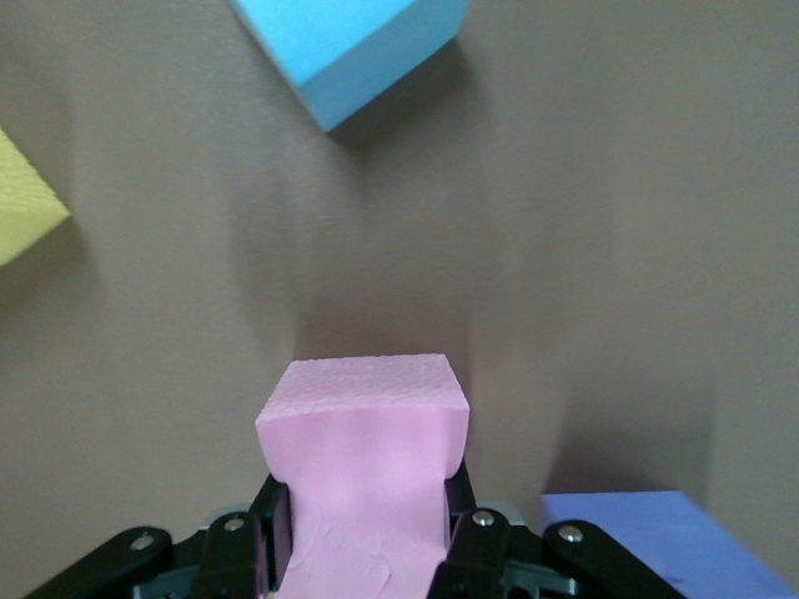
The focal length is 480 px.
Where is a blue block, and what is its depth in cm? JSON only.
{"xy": [340, 50], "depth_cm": 11.9}
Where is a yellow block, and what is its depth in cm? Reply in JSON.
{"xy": [31, 211], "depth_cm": 15.9}
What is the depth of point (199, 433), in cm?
19.3
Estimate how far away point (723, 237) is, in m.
0.187
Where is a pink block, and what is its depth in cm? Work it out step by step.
Pixel: (362, 436)
Opposite edges: (275, 476), (448, 476)
Span in the image = 448 - 275 = 173 px
Actual span ≈ 4.8 cm
Distance from the camera = focal length * actual span / span in the image = 480 * 4.8 / 173 = 13.3 cm
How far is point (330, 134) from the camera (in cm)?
17.7
